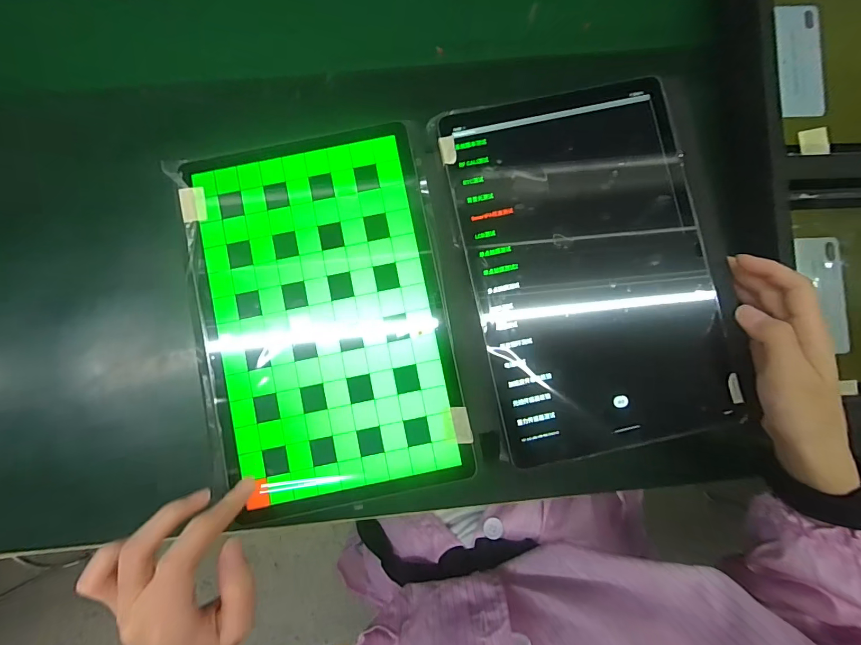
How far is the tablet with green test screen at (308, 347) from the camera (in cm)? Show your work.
Edge pixels: (301, 141), (361, 494)
Actual size ≈ 25.0 cm
Size in pixels = √((361 - 301)² + (494 - 141)²) = 358 px
Focal length ≈ 410 px
Distance = focal length · actual size / size in pixels = 410 · 25.0 / 358 = 28.6 cm
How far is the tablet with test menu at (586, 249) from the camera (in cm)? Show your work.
Edge pixels: (554, 94), (634, 447)
Actual size ≈ 25.9 cm
Size in pixels = √((634 - 554)² + (447 - 94)²) = 362 px
Distance = focal length · actual size / size in pixels = 410 · 25.9 / 362 = 29.3 cm
